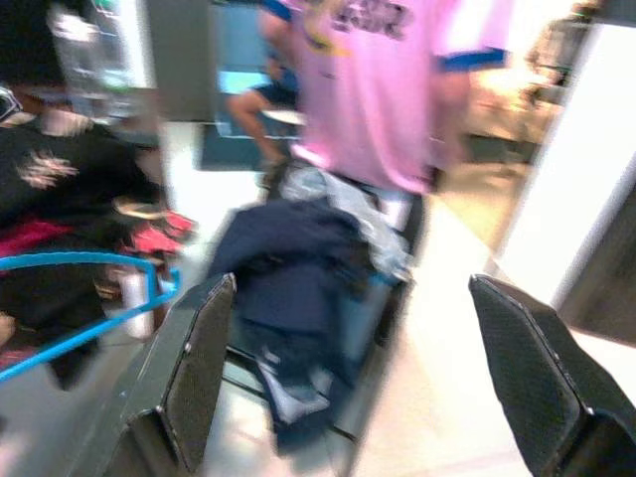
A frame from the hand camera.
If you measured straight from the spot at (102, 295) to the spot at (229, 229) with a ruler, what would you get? 20.2 centimetres.
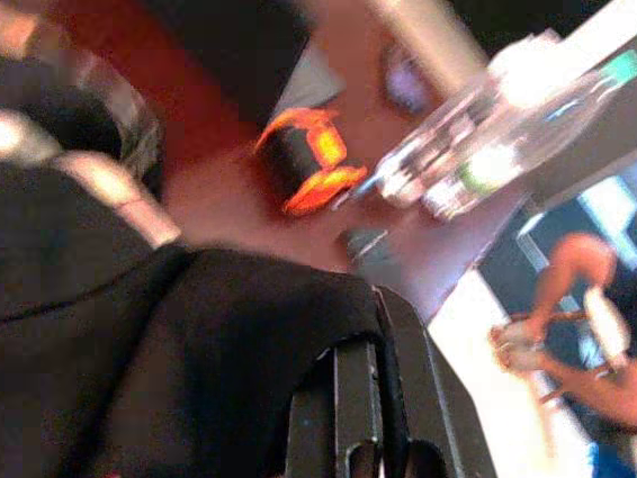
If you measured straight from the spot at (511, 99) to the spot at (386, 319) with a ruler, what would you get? 44.0 centimetres.
